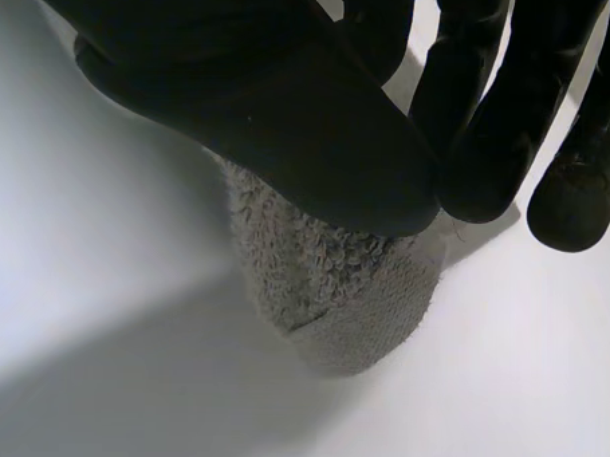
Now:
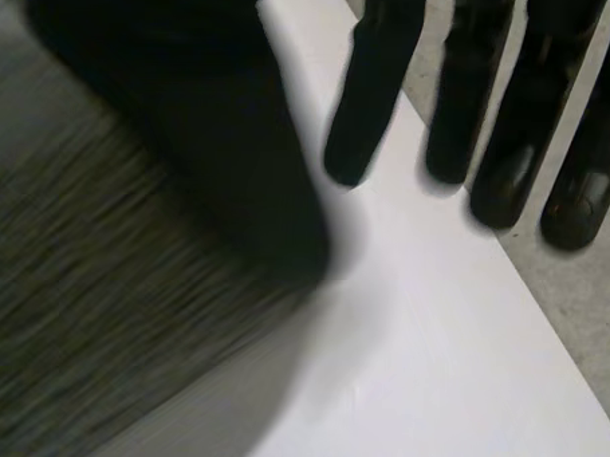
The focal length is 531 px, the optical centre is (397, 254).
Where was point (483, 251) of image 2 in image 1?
out of view
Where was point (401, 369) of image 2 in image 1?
[559, 291]
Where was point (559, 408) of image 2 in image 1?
out of view
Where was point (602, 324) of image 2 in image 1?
out of view
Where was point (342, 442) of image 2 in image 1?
[527, 323]
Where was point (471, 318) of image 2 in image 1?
out of view
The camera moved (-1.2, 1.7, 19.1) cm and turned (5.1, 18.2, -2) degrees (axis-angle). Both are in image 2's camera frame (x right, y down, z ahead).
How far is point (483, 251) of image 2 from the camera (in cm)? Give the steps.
Match in image 1: out of view, so can't triangulate
Estimated depth ≈ 47.3 cm
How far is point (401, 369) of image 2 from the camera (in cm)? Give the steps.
Match in image 1: (559, 291)
Lens distortion: small
Without the rotation = (559, 291) rotated by (-5.1, -18.2, 2) degrees = (384, 339)
Shift in y = 339 − 369 = -30 px
Pixels from centre = 339 − 254 = 85 px
Depth = (focal length × move down − pixels from centre × move ahead) ÷ shift = (531 × 1.7 − 85 × 19.1) ÷ (-30) = (902.7 − 1623.5) ÷ (-30) = -720.8 ÷ (-30) = 24.0 cm
